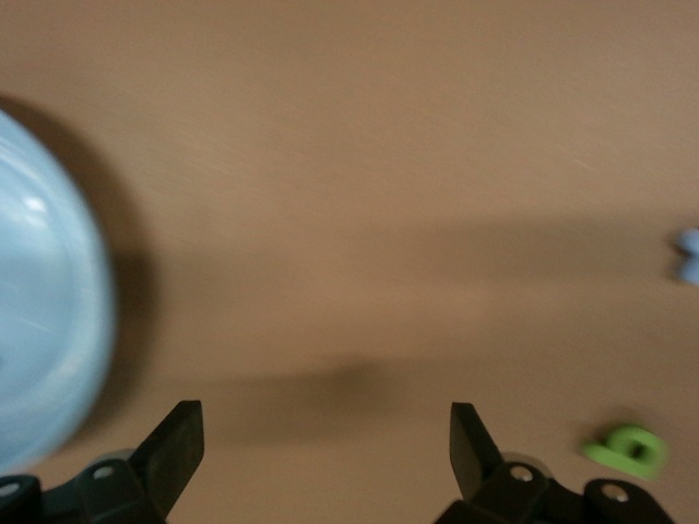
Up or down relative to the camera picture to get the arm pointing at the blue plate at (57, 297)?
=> up
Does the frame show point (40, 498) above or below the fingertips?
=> below
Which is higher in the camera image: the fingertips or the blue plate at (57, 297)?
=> the blue plate at (57, 297)
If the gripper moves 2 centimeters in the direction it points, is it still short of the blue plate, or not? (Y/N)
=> Y
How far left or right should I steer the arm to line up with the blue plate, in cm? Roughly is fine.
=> 14 centimeters to the left
